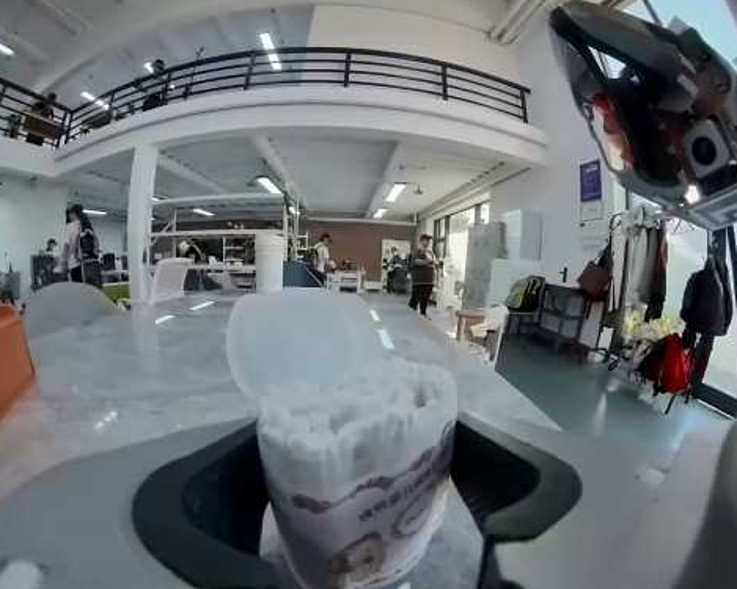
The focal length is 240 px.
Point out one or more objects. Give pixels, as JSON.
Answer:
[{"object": "container", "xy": [359, 511]}]

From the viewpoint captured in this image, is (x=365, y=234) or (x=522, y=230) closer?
(x=522, y=230)

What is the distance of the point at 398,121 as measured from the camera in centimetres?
233.3

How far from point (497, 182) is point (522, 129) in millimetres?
1335

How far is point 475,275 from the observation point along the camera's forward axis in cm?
385.6

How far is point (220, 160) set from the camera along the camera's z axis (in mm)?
3425

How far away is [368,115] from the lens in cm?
228.9

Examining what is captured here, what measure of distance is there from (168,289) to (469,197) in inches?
203.09

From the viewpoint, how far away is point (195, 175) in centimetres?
370.2

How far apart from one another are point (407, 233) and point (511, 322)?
3.417 m

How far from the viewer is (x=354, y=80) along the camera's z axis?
93.38 inches

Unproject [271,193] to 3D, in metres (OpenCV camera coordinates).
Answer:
(-1.090, -1.143, 2.452)

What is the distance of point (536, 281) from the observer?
229.1cm

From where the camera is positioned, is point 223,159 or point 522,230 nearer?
point 522,230

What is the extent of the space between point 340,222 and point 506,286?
150.43 inches

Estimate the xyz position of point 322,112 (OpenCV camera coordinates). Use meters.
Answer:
(-0.487, -2.019, 2.234)

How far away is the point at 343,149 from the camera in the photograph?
338.4 centimetres

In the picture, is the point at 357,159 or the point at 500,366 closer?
the point at 500,366
